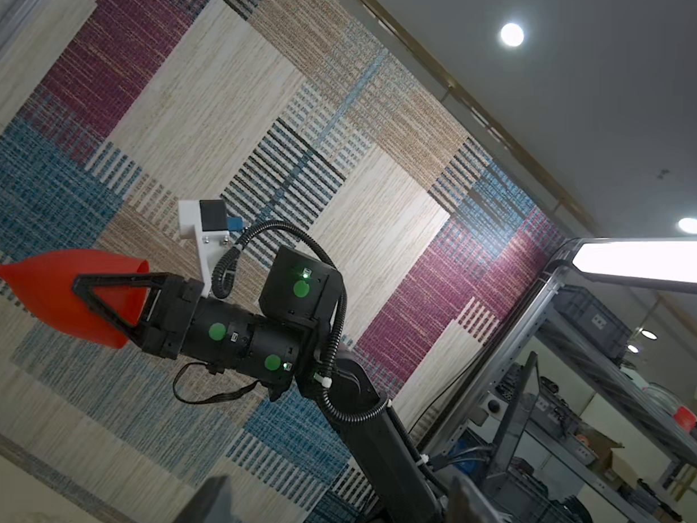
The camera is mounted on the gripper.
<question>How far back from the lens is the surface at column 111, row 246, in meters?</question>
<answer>0.661 m, roughly.</answer>
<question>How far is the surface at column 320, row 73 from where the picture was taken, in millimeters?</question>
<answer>698 mm or so.</answer>
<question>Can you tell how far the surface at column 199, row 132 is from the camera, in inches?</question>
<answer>Somewhere near 26.5 in.</answer>
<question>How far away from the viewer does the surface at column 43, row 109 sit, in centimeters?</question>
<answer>The camera is 63.6 cm from the surface at column 43, row 109.</answer>
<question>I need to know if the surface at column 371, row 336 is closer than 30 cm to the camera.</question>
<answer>no</answer>
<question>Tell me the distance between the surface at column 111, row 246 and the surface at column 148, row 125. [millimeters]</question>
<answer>roughly 209 mm</answer>
